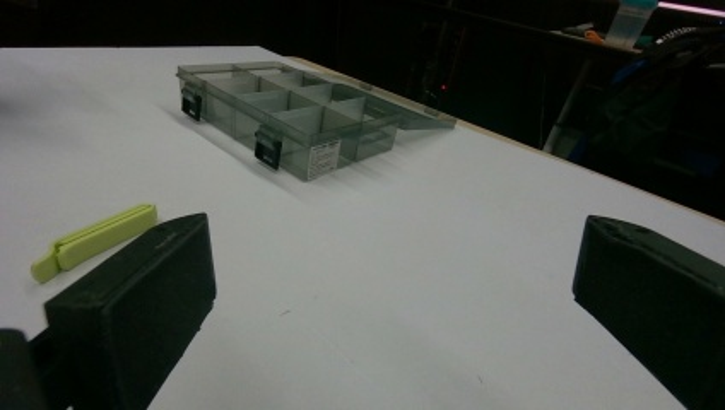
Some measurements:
Operator: Give your best guess for how wide the clip is. Measure in centimetres. Number only.
Robot: 1.4
Operator: What's the distance to the clip from the camera position (centimetres)? Number only.
Robot: 19.3
